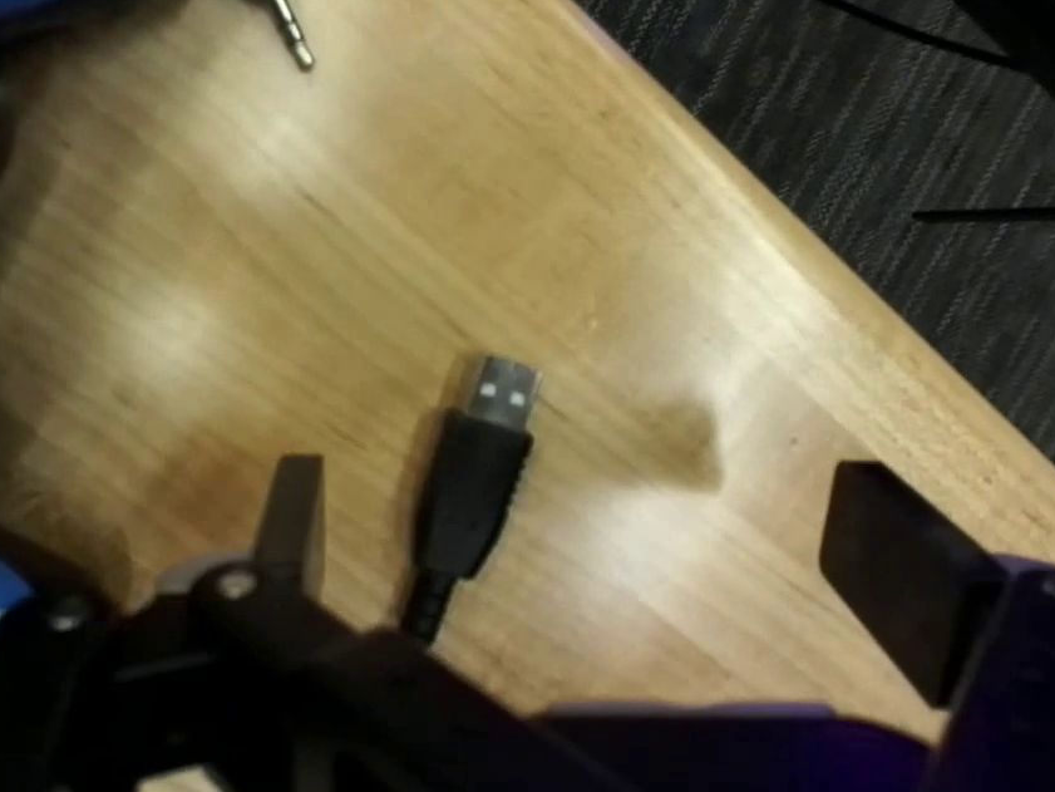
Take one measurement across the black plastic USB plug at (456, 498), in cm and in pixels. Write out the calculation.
Real size: about 1.7 cm
Edges: (421, 487), (507, 515)
Size in pixels = sqrt((507 - 421)^2 + (515 - 487)^2) = 90 px
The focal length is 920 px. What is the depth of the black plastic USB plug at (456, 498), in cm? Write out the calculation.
Depth = focal length * real size / size in pixels = 920 * 1.7 / 90 = 17.4 cm
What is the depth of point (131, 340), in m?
0.169
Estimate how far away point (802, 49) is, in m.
1.163
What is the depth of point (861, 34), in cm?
116.7
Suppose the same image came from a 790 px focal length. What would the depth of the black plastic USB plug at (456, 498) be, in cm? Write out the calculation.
Depth = focal length * real size / size in pixels = 790 * 1.7 / 90 = 14.9 cm
